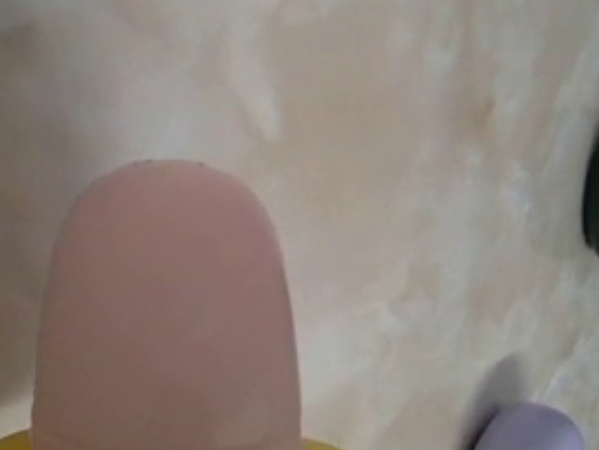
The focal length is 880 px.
Input: Which of the surface at (311, 271) and the surface at (584, 32) is at the front, depth-wise?
Output: the surface at (311, 271)
Input: how far away is the surface at (418, 420) from the surface at (351, 165)
Answer in inches. Roughly is fine.
Output: 3 inches
Input: Which lies at a shorter distance from the camera: the surface at (18, 105) or the surface at (351, 165)?
Output: the surface at (18, 105)
Input: What's the camera's distance to the surface at (316, 1)? Answer in inches. Roughly is fine.
Output: 6 inches
